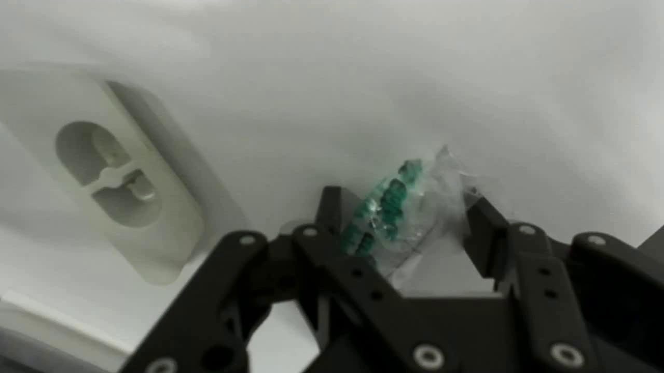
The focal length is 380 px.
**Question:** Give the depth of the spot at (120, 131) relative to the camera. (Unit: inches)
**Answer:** It's 5.0 inches away.

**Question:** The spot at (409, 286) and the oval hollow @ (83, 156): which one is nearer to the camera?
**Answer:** The closer one is the oval hollow @ (83, 156).

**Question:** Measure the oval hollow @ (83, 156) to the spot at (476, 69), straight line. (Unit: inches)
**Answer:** 5.7 inches

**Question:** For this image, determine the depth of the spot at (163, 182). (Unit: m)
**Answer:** Estimated at 0.136 metres.

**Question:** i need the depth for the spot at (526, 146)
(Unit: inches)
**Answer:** Maybe 6.2 inches.

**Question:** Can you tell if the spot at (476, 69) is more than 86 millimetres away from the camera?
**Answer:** Yes

